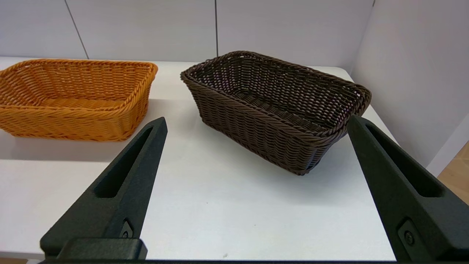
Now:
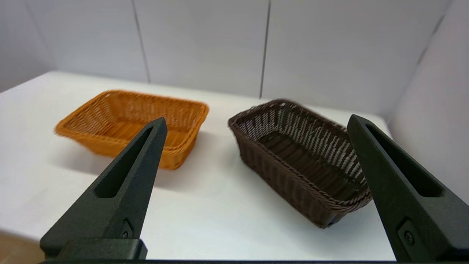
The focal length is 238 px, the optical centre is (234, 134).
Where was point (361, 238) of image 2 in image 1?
[343, 178]
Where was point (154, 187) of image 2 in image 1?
[99, 162]
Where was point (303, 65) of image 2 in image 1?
[259, 18]
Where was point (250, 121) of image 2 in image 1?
[206, 77]
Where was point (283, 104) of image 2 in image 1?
[241, 56]
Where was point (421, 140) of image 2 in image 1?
[385, 79]
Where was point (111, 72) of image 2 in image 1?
[36, 50]
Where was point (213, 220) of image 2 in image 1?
[174, 185]
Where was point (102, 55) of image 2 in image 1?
[19, 27]
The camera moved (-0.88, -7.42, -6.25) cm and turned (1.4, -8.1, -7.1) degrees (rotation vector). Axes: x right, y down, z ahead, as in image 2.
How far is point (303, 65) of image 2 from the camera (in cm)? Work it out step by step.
Same point in image 1: (259, 18)
Lens distortion: small
Corrected for the turn = (259, 18) rotated by (-1.4, 8.1, 7.1) degrees = (307, 28)
Shift in y = 28 − 65 = -37 px
Pixels from centre = 28 − 134 = -106 px
Depth = (focal length × move down − pixels from centre × move ahead) ÷ shift = (238 × (-7.42) − (-106) × (-6.25)) ÷ (-37) = (-1765.96 − 662.5) ÷ (-37) = -2428.46 ÷ (-37) = 65.6 cm
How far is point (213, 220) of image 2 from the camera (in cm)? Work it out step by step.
Same point in image 1: (174, 185)
Lens distortion: small
Corrected for the turn = (174, 185) rotated by (-1.4, 8.1, 7.1) degrees = (202, 184)
Shift in y = 184 − 220 = -36 px
Pixels from centre = 184 − 134 = 50 px
Depth = (focal length × move down − pixels from centre × move ahead) ÷ shift = (238 × (-7.42) − 50 × (-6.25)) ÷ (-36) = (-1765.96 − (-312.5)) ÷ (-36) = -1453.46 ÷ (-36) = 40.4 cm
